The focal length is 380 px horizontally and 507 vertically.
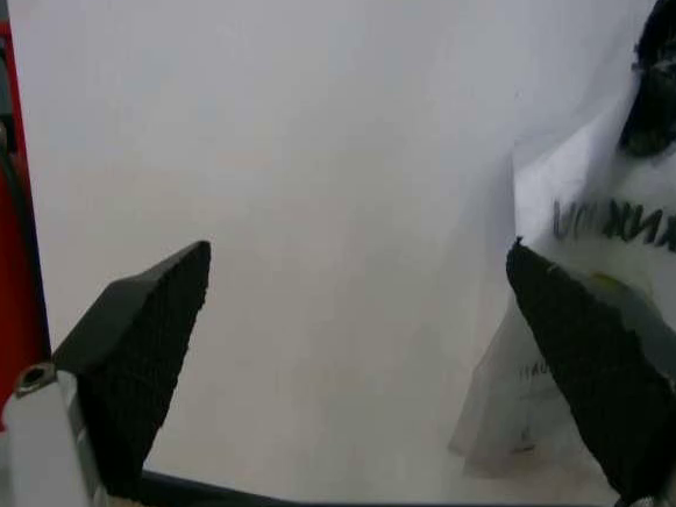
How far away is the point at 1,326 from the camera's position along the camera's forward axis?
564 mm

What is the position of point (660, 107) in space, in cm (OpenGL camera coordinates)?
(33.5, 11.4, -40.1)

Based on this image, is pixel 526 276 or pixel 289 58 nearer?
pixel 526 276

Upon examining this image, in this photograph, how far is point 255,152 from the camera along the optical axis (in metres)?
0.49

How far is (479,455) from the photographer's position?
1.473 ft

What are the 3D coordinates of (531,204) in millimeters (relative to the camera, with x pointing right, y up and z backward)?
(201, 39, -398)

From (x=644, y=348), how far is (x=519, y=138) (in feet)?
1.40

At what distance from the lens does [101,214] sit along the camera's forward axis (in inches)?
20.64

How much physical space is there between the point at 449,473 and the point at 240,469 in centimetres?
32.5

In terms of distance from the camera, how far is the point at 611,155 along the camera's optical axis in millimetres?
428

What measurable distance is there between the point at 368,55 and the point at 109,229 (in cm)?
40.1

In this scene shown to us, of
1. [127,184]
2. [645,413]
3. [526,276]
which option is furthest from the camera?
[127,184]

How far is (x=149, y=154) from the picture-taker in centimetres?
50.0

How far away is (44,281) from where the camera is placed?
0.56 m

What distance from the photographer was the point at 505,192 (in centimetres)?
47.3

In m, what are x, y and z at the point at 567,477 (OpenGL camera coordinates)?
(0.325, -0.238, -0.543)

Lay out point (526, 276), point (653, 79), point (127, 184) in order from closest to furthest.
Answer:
point (526, 276), point (653, 79), point (127, 184)

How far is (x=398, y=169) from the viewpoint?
47.8 centimetres

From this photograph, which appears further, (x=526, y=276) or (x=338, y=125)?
(x=338, y=125)

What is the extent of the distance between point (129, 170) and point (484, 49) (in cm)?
46.8

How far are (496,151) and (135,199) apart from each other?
0.48 m

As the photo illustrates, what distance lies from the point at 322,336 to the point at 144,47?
36.9cm

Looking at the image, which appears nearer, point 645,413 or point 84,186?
point 645,413
